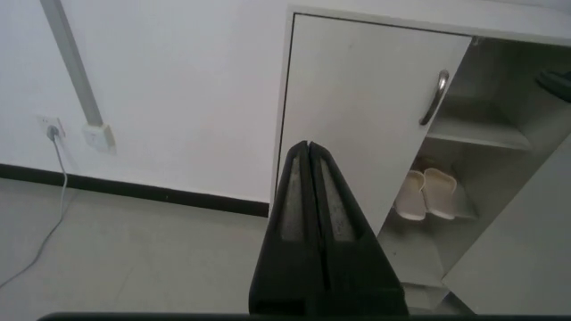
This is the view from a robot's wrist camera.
Q: what is distance of pixel <528, 236> to the camera
No need to be exact. Tell me briefly.
A: Approximately 649 mm.
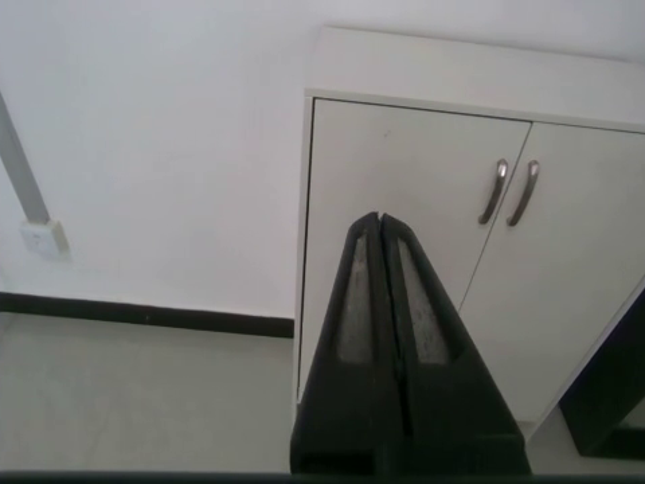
Q: what is distance of pixel <39, 217> to the camera
No need to be exact. Tell me briefly.
A: Approximately 1054 mm.
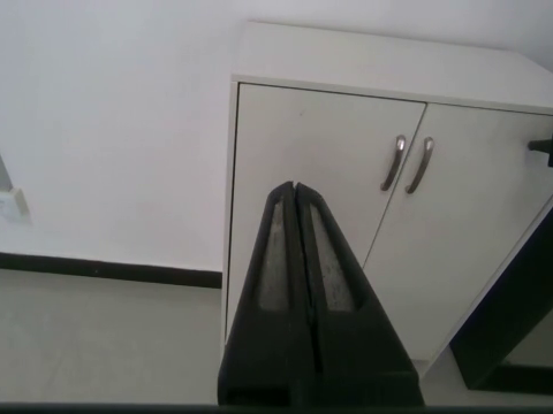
Q: what is distance of pixel <183, 367> to the camera
No need to be exact. Tell me briefly.
A: Approximately 1055 mm.
